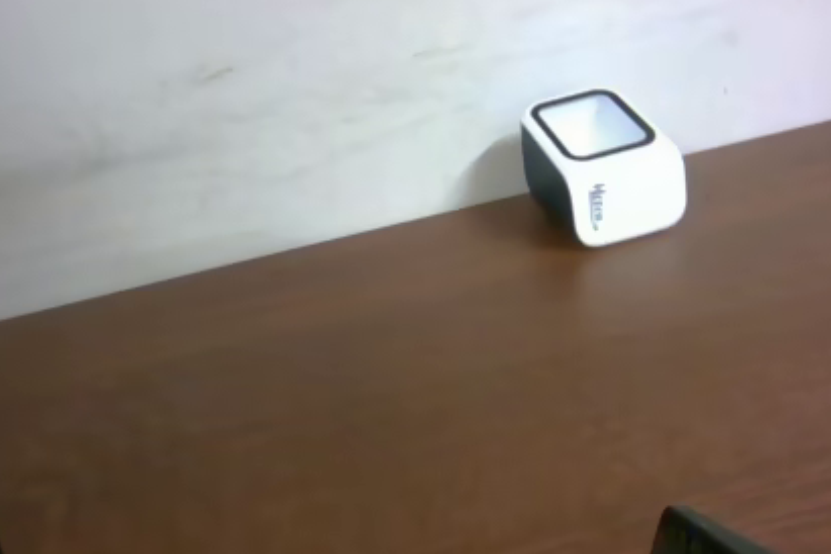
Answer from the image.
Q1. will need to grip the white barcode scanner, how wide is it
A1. ~11.2 cm

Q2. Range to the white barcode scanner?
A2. ~48.4 cm

